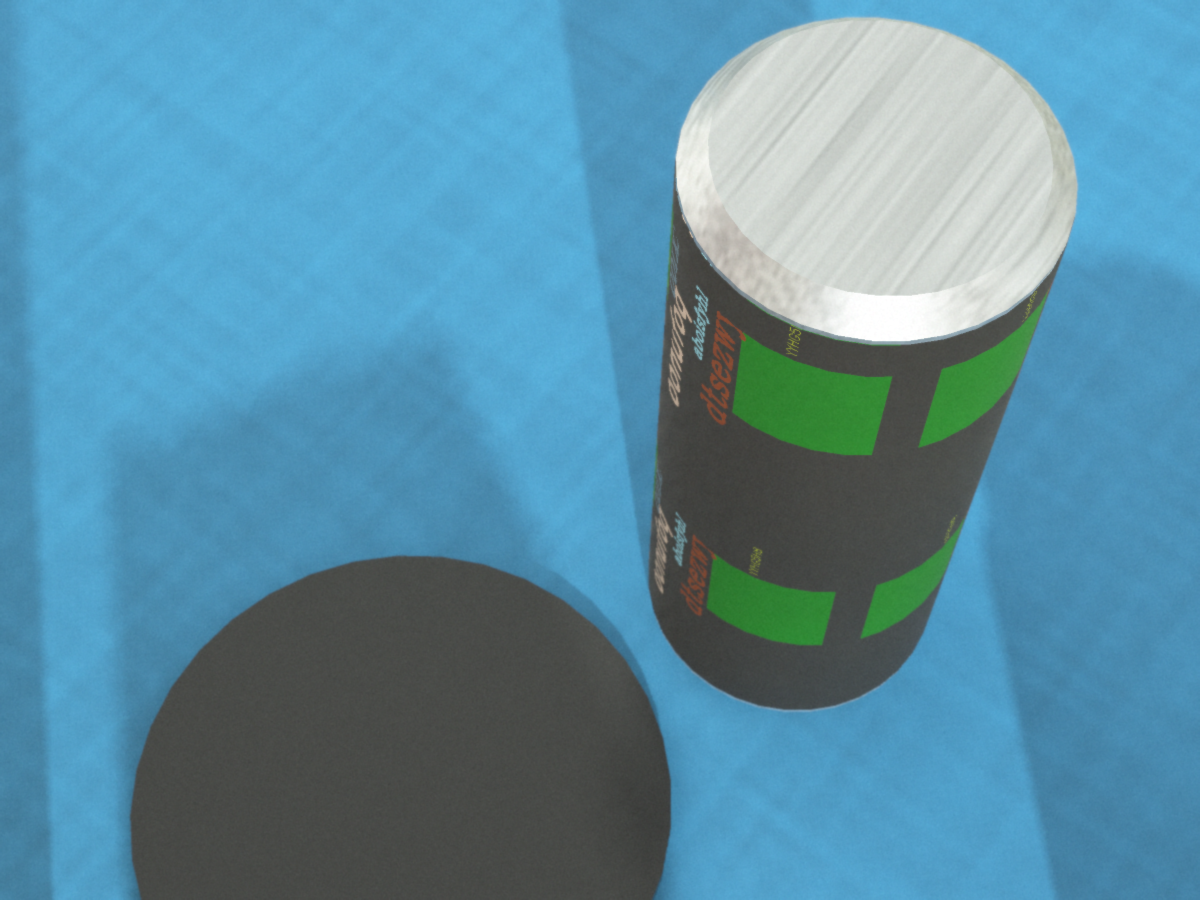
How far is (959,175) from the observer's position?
258mm

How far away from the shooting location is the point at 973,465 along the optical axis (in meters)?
0.297

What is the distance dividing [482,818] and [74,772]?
0.245 ft

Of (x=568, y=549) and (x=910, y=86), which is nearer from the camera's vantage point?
(x=910, y=86)

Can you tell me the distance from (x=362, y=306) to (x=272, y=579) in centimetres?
6.3

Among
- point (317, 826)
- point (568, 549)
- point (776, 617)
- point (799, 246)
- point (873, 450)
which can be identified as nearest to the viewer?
point (799, 246)

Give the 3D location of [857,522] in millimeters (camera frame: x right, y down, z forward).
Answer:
(38, 11, 294)

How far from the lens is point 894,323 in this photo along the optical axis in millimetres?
250

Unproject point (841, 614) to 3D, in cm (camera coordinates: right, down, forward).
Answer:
(3.9, 2.7, 32.4)

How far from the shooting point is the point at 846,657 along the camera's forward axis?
1.117 ft

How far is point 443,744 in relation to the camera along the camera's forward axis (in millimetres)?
357

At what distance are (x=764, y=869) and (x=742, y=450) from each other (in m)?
0.098

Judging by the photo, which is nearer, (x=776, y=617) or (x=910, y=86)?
(x=910, y=86)

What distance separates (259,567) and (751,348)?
0.148 m

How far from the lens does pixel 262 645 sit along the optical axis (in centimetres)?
36.6

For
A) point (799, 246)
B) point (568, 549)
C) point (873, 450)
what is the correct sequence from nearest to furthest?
point (799, 246), point (873, 450), point (568, 549)

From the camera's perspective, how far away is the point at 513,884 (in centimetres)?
34.5

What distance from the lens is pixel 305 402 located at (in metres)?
0.396

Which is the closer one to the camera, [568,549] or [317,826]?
[317,826]

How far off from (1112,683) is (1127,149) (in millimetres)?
125

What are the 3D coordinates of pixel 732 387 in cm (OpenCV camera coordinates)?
(1.8, -0.9, 27.4)

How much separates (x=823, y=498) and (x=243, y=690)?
0.127 metres

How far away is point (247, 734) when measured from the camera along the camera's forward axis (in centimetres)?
35.8
